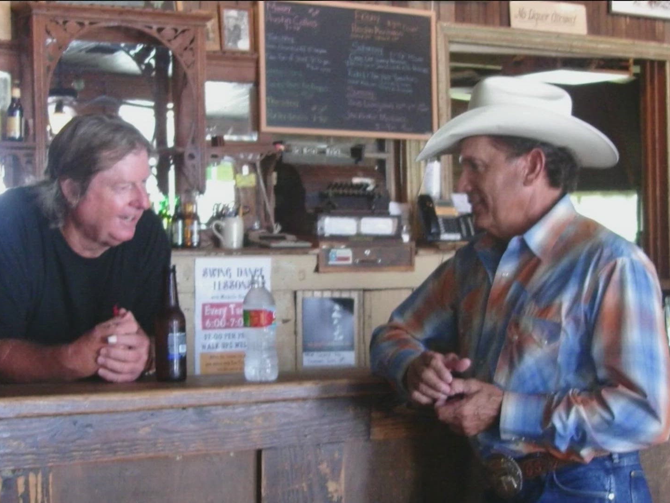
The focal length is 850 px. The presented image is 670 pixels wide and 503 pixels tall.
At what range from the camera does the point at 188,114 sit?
4.30 metres

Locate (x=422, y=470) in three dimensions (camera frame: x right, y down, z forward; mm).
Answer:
(198, 495, 1938)

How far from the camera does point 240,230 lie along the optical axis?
4241 mm

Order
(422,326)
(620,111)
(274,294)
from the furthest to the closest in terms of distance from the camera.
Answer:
(620,111) → (274,294) → (422,326)

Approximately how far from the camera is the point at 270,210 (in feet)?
14.9

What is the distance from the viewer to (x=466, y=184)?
5.96ft

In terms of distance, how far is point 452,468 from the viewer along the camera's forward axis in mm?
1962

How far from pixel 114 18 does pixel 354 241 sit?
1587 mm

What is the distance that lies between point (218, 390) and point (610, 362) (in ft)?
2.50

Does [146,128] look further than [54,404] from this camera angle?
Yes

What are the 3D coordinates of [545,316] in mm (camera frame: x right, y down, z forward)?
(394, 122, 1607)

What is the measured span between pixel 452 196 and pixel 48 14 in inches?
92.7

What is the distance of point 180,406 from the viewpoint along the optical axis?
1712mm

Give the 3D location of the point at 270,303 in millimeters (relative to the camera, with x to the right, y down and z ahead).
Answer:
(-172, 139, 2255)

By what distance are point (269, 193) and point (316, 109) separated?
1.68ft

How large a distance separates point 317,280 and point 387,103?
1.12m

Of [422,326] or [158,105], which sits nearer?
[422,326]

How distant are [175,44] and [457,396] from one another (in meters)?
2.95

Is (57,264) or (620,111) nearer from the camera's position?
(57,264)

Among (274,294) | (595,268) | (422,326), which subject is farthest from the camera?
(274,294)

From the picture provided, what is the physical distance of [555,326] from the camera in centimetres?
159

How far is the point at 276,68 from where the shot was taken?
177 inches

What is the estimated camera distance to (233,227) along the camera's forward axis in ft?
13.8
